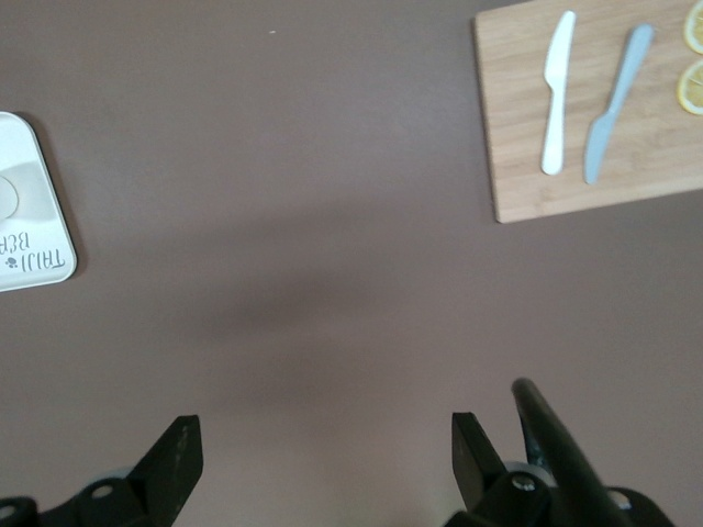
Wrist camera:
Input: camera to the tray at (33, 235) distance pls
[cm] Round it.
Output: 56 cm.
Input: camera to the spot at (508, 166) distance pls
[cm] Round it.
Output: 50 cm.
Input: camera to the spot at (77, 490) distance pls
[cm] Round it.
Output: 66 cm.
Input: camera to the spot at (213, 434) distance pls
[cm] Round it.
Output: 63 cm.
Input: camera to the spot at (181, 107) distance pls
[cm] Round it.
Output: 52 cm.
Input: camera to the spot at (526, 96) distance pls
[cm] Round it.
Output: 48 cm.
